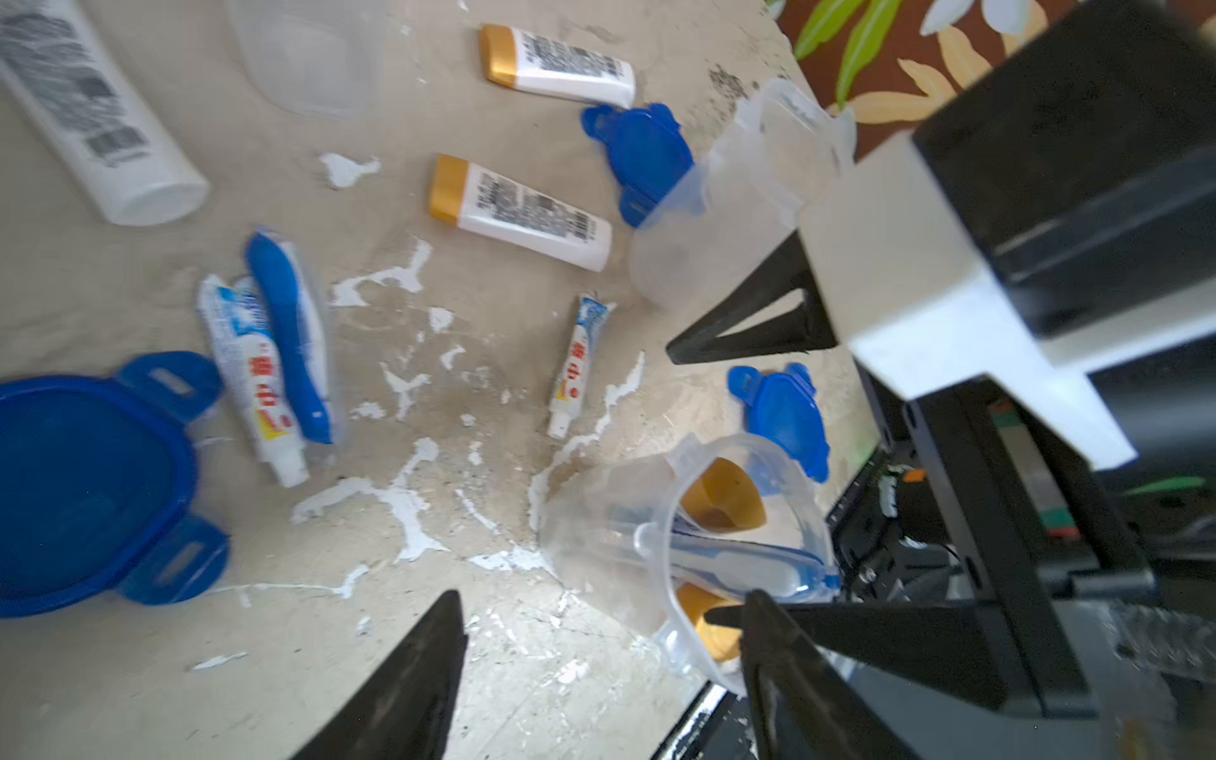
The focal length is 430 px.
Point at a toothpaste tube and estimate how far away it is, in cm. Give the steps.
Location: (230, 307)
Opposite edges: (219, 277), (292, 486)
Size in the image = sqrt((292 - 219)^2 + (486 - 277)^2) = 221 px
True size ≈ 10.0 cm
Distance = focal length * true size / size in the image = 430 * 10.0 / 221 = 19.5 cm
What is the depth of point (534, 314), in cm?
28.7
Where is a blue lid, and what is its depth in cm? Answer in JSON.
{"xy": [639, 133], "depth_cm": 36.1}
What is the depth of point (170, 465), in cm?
18.5
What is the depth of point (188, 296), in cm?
20.6
